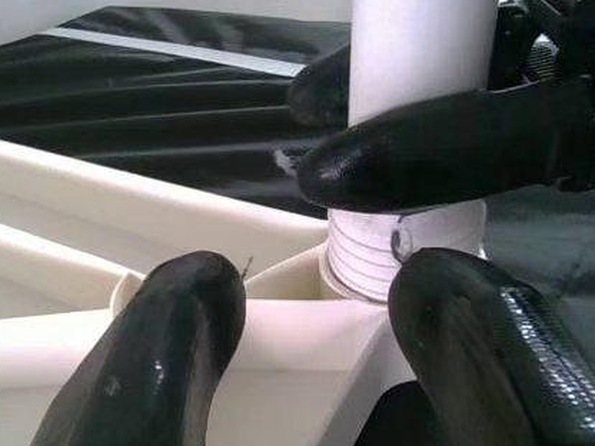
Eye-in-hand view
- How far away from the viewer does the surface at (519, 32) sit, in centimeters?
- 16.7 centimeters
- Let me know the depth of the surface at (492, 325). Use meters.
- 0.068 meters
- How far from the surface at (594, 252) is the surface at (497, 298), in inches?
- 9.1 inches
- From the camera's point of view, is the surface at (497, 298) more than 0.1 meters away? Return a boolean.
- false
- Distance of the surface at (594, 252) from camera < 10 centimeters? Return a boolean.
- false
